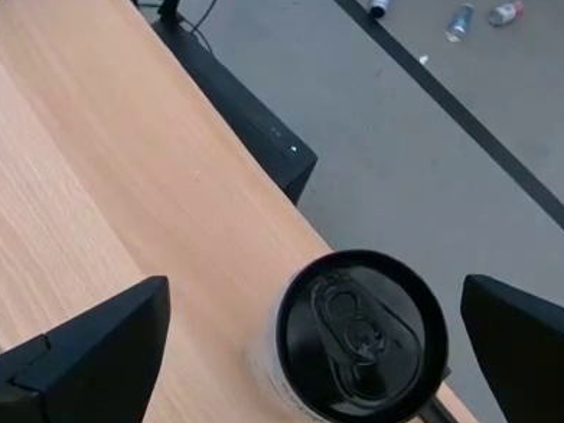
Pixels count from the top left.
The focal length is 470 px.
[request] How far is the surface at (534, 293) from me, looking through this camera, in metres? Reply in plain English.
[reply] The camera sees the surface at (534, 293) at a depth of 1.390 m.
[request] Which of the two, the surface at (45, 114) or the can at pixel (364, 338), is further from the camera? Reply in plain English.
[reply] Between the surface at (45, 114) and the can at pixel (364, 338), the more distant from the lens is the surface at (45, 114).
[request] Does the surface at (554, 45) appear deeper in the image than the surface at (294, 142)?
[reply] yes
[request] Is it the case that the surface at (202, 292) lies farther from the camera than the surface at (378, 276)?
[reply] yes
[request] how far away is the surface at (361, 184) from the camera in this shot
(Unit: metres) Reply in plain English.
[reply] The camera depth at the surface at (361, 184) is 1.436 m.
